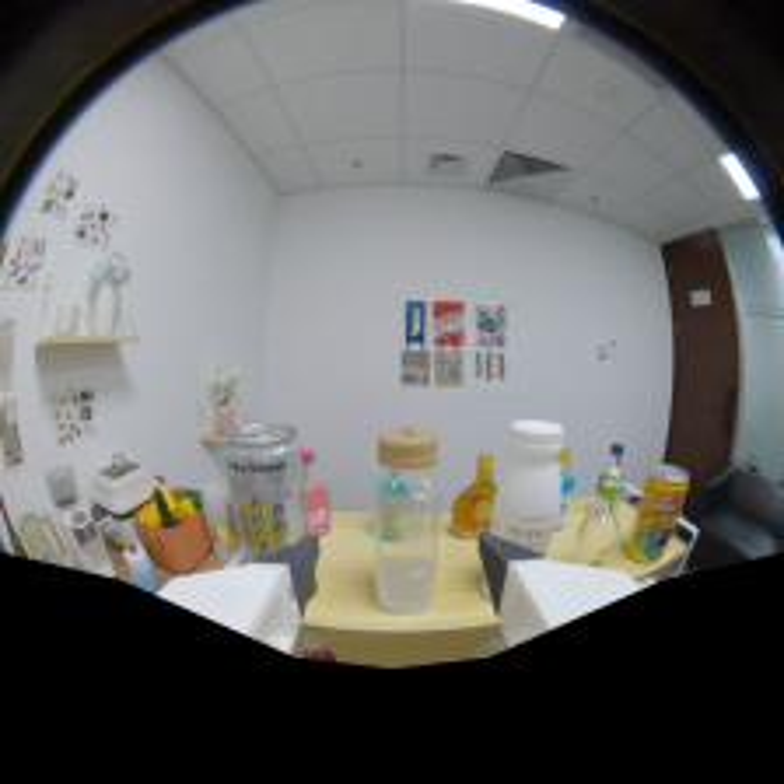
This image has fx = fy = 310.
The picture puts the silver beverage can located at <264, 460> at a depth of 17.5 cm.
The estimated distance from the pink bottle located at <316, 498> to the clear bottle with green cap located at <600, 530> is 27.8 cm.
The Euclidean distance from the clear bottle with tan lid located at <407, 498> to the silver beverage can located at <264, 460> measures 9.3 cm.
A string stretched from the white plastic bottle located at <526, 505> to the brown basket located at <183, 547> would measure 75.2 cm.
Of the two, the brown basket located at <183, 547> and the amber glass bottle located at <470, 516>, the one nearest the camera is the amber glass bottle.
